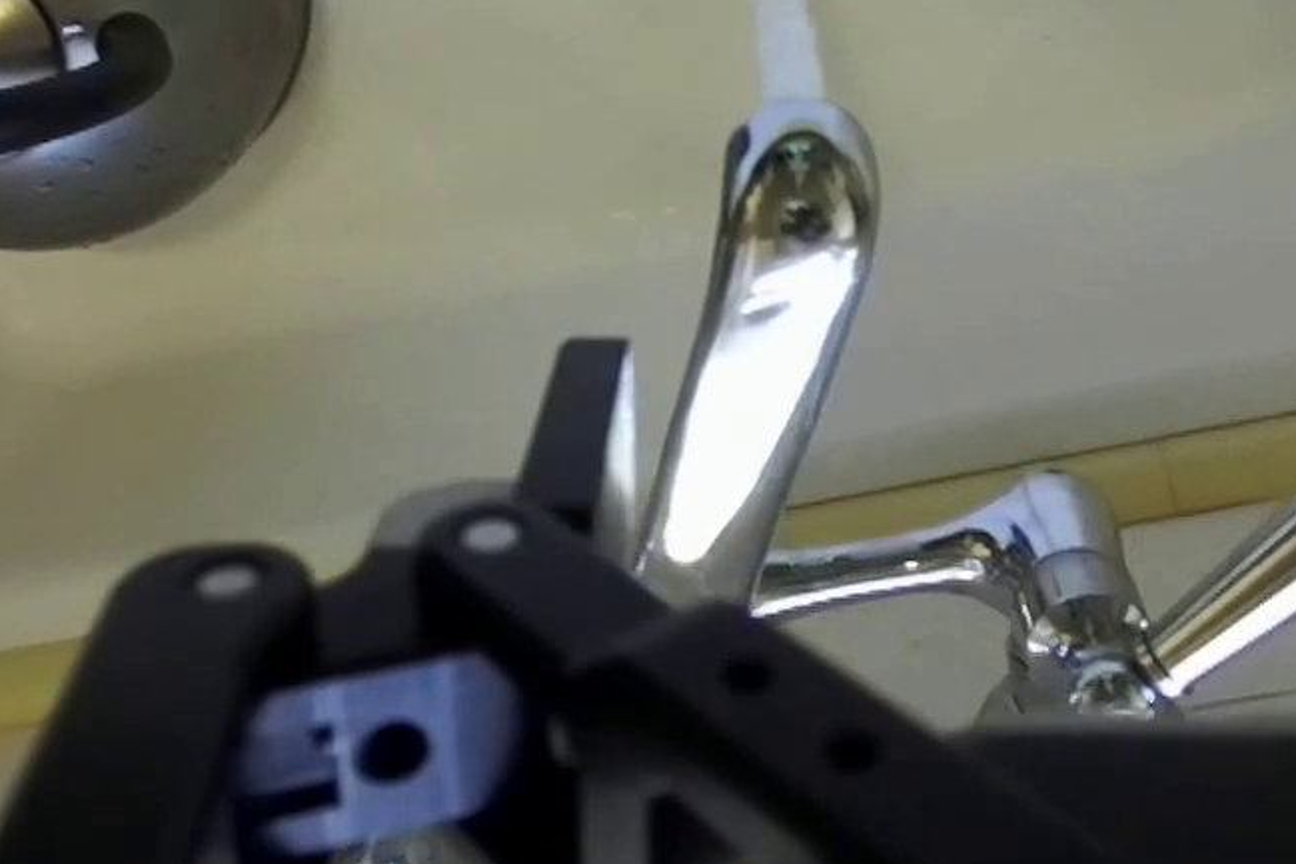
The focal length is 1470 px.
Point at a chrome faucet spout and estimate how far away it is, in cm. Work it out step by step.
Location: (797, 172)
Endpoints: (695, 338), (832, 372)
Size in the image = √((832 − 695)² + (372 − 338)²) = 141 px
True size ≈ 2.6 cm
Depth = focal length × true size / size in the image = 1470 × 2.6 / 141 = 27.1 cm
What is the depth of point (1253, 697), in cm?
43.4
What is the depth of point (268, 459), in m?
0.589
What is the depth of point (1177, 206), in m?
0.605
